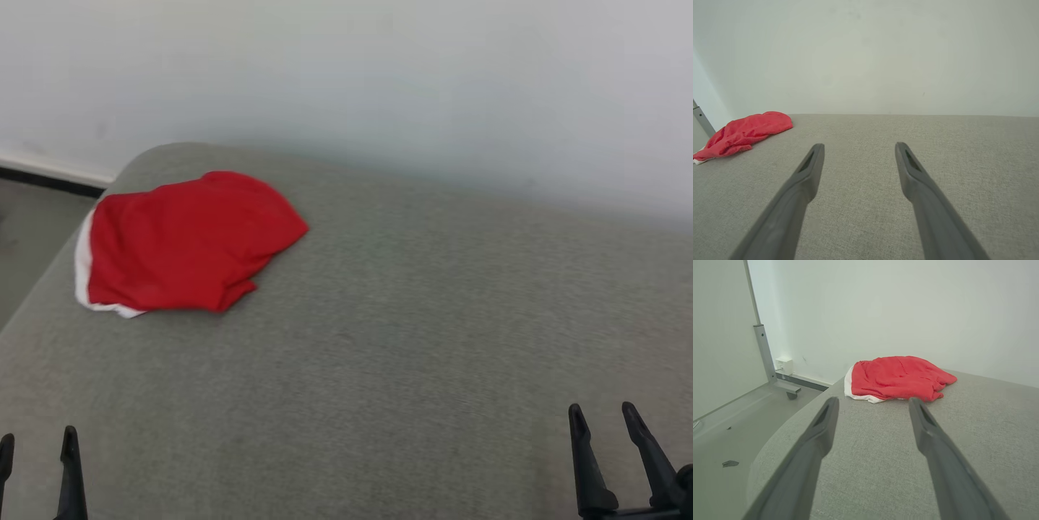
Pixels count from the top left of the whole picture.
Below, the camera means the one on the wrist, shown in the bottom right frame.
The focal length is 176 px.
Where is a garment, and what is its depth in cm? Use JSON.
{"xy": [896, 377], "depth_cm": 40.8}
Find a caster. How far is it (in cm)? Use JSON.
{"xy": [790, 390], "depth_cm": 95.0}
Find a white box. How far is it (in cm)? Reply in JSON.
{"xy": [783, 365], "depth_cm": 103.9}
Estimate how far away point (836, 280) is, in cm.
74.2
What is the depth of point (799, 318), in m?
0.903
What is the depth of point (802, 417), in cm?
35.4
